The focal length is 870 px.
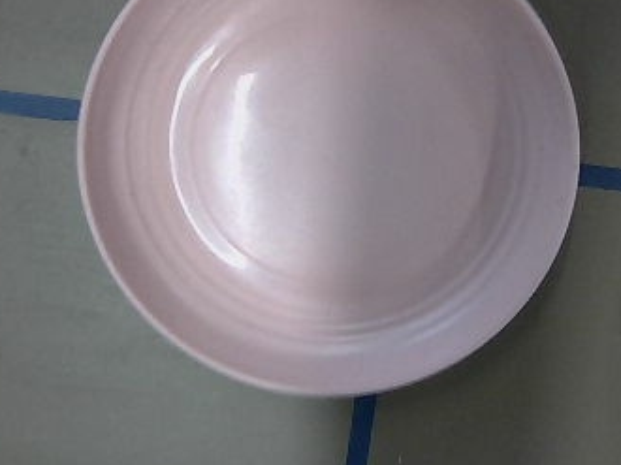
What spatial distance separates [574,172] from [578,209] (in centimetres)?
3.6

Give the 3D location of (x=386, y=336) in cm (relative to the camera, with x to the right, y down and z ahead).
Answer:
(3.3, 4.5, 38.3)

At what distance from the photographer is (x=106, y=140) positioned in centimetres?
35.6

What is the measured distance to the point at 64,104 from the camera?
0.373 metres

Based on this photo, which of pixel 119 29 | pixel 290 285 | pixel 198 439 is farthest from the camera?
pixel 198 439

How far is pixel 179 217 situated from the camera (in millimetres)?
376

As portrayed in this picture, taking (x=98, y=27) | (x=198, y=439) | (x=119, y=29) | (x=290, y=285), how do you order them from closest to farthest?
1. (x=119, y=29)
2. (x=98, y=27)
3. (x=290, y=285)
4. (x=198, y=439)

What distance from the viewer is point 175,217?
1.232 feet

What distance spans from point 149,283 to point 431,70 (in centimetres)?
14.9

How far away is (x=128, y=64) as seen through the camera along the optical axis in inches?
13.70

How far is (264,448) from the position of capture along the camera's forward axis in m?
0.420

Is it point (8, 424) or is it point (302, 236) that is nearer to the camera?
point (302, 236)

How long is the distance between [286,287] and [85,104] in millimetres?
115

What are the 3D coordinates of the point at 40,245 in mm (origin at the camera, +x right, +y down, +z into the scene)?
(-119, 5, 394)

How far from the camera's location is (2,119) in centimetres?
37.6

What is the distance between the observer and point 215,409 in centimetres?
41.5

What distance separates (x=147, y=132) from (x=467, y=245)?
143mm

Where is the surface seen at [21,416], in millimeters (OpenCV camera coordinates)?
(-134, 85, 421)

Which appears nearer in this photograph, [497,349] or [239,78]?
[239,78]

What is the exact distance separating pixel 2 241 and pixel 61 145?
5.2 centimetres

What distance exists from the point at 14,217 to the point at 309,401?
0.156 meters

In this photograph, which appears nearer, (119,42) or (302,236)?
(119,42)

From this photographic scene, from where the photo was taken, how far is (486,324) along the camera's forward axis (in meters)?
0.368
